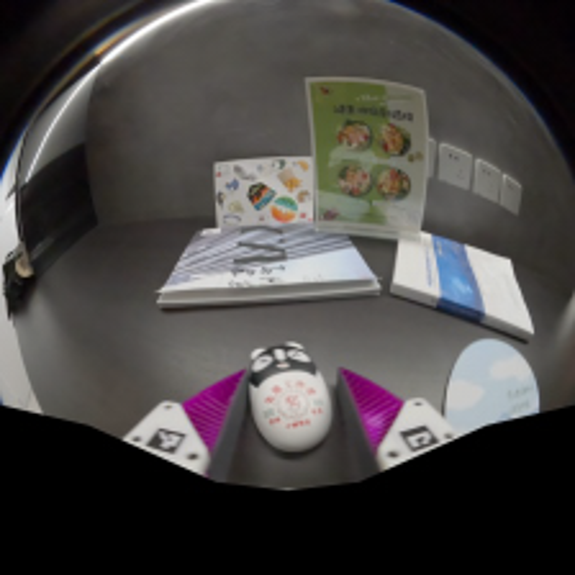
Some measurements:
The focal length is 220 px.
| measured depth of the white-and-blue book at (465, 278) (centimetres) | 28.1 |
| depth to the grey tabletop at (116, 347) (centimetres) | 21.6 |
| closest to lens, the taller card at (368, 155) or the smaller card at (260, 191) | taller card |
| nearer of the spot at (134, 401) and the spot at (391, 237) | spot at (134, 401) |
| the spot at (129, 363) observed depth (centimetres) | 20.0 |
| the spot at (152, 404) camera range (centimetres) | 16.5 |
